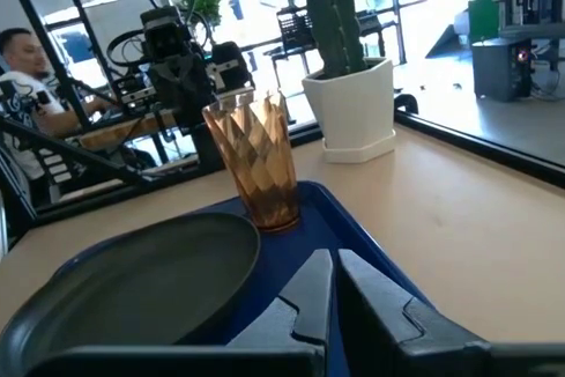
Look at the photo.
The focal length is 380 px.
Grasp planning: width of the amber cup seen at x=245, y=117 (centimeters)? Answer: ~7.8 cm
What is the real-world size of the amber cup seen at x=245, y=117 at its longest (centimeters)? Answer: ~16.3 cm
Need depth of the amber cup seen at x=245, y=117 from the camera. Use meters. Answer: ~0.417 m
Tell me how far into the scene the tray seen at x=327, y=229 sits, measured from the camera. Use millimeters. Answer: ~451 mm
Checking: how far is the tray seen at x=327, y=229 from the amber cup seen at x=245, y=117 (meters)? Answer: ~0.161 m
